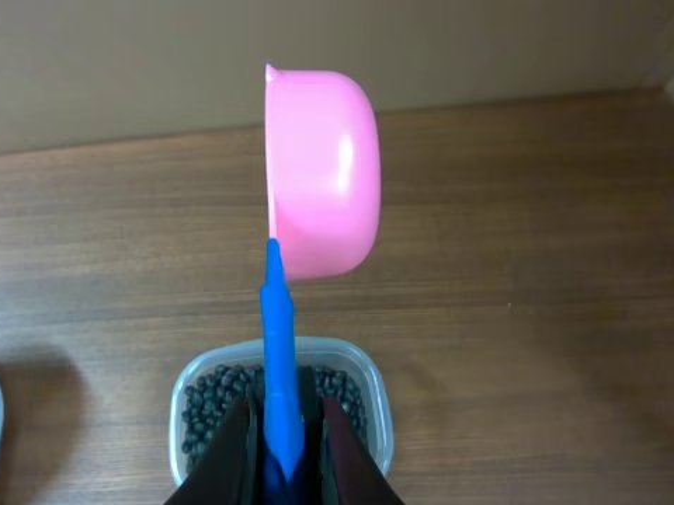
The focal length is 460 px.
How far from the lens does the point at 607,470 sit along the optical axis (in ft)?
1.282

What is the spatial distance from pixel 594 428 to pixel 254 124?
0.461 meters

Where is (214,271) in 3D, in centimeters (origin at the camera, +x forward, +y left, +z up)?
(45.7, 12.7, -2.0)

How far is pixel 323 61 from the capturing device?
48.1 cm

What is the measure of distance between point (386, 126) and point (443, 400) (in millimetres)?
314

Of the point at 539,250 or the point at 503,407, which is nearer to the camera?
the point at 503,407

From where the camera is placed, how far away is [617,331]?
44.5 centimetres

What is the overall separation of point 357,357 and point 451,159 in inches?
11.11

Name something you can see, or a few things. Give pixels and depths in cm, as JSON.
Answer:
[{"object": "tub", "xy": [374, 378], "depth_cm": 34.2}, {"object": "pink scoop", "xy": [327, 167], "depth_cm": 13.0}]

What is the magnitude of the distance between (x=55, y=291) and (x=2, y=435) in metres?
0.141

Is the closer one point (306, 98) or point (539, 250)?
point (306, 98)

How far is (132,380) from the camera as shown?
0.404 meters

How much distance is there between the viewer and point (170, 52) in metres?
0.441

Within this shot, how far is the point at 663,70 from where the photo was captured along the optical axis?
56.5 cm

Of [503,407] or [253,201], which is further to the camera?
[253,201]

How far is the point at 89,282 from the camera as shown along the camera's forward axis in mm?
446

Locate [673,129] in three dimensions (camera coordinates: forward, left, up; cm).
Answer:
(55.7, -38.0, 14.0)

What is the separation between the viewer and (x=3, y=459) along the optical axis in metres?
0.368
